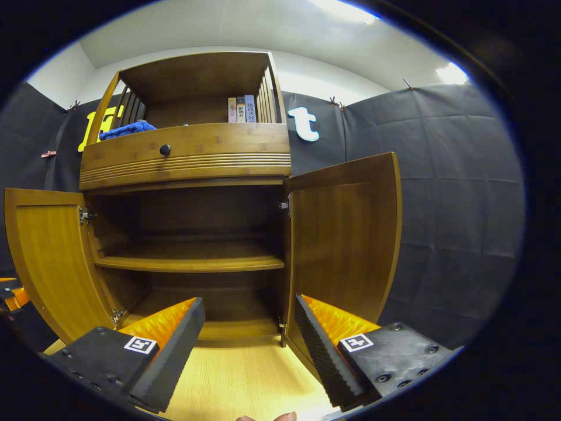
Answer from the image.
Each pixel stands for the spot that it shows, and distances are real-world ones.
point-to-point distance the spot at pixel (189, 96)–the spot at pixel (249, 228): 79 cm
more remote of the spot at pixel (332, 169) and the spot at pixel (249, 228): the spot at pixel (249, 228)
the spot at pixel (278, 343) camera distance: 51 cm
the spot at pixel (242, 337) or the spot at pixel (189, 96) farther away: the spot at pixel (189, 96)
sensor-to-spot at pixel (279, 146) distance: 42 cm
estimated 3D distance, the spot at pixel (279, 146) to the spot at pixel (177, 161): 24 cm
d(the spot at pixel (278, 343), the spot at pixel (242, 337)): 15 cm
